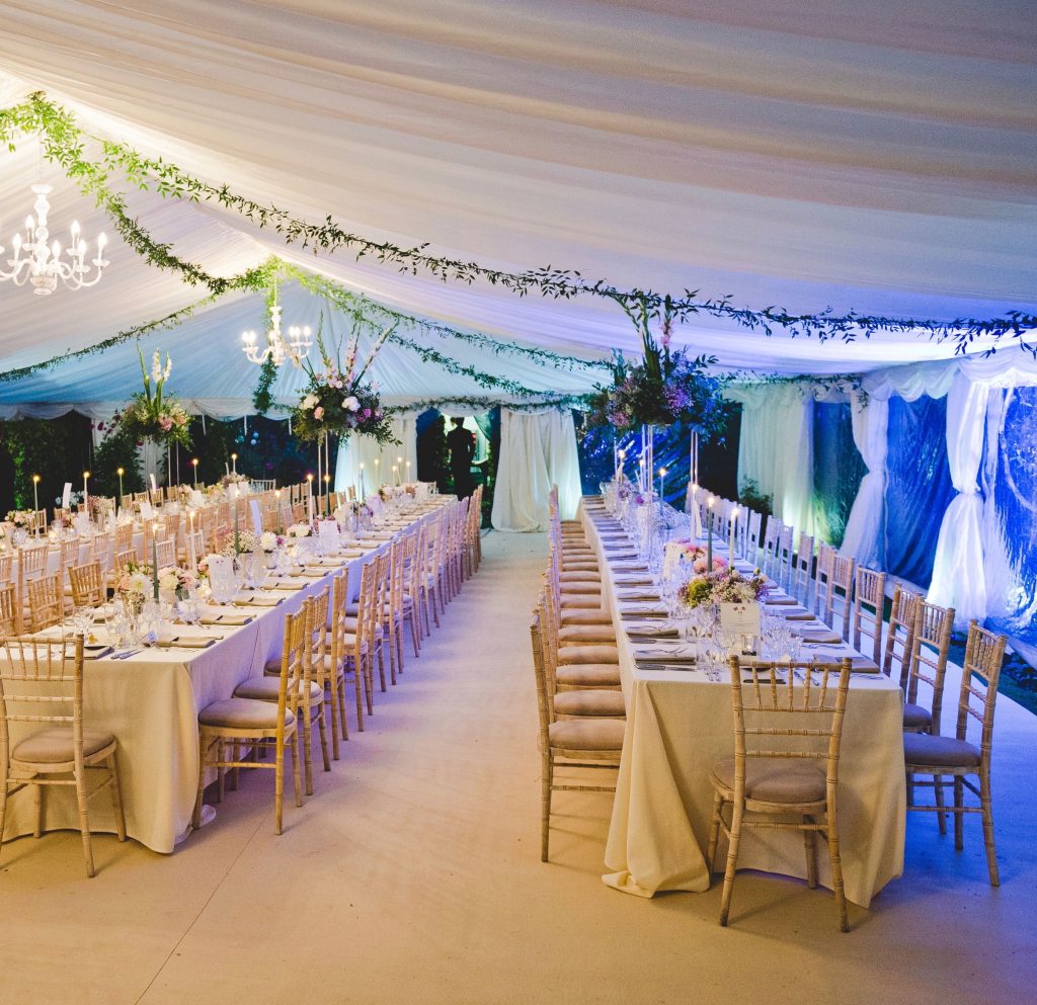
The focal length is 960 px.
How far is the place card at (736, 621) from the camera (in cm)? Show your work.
Opposite edges: (718, 619), (761, 619)
Actual size ≈ 18.3 cm
Size in pixels = 761 - 718 = 43 px
Distance = focal length × actual size / size in pixels = 960 × 18.3 / 43 = 408.6 cm
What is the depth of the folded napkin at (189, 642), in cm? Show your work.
Opposite edges: (155, 642), (216, 642)
Actual size ≈ 29.0 cm
Size in pixels = 216 - 155 = 61 px
Distance = focal length × actual size / size in pixels = 960 × 29.0 / 61 = 456.4 cm
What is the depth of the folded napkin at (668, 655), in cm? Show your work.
Opposite edges: (632, 654), (695, 654)
Actual size ≈ 27.7 cm
Size in pixels = 695 - 632 = 63 px
Distance = focal length × actual size / size in pixels = 960 × 27.7 / 63 = 422.1 cm
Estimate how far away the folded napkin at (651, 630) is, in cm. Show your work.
Opposite edges: (624, 630), (679, 630)
Actual size ≈ 27.1 cm
Size in pixels = 679 - 624 = 55 px
Distance = focal length × actual size / size in pixels = 960 × 27.1 / 55 = 473.0 cm
